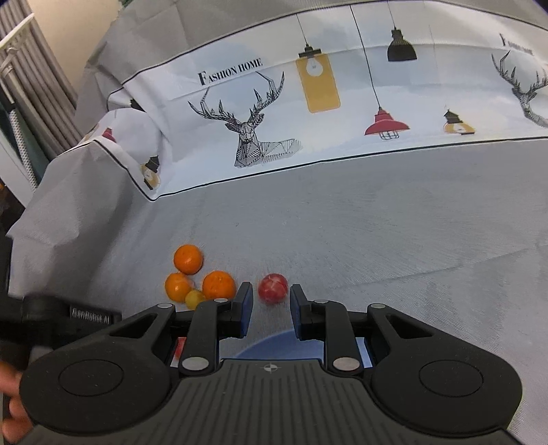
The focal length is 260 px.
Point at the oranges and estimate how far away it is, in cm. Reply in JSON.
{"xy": [188, 259], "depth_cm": 31.0}
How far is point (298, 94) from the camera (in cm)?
43.2
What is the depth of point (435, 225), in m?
0.254
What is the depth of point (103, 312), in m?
0.163
